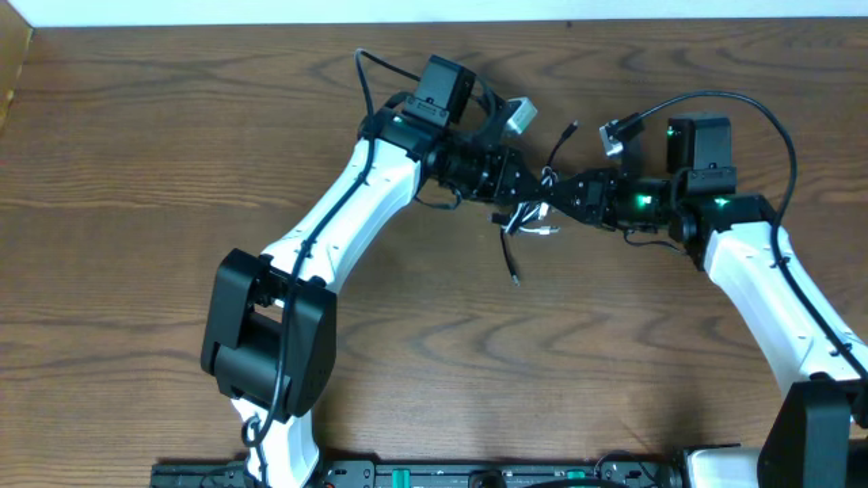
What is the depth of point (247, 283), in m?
0.465
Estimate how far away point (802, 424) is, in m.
0.419
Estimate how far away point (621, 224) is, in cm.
72.2
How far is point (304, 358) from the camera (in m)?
0.468
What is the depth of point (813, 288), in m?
0.498
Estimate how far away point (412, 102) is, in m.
0.655
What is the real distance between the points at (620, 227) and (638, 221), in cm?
3.3
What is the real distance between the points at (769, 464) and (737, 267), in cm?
16.3
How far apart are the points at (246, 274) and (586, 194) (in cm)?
43.0
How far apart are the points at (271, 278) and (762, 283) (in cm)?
39.8
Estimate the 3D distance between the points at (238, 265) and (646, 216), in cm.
44.6
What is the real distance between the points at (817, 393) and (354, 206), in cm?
37.0
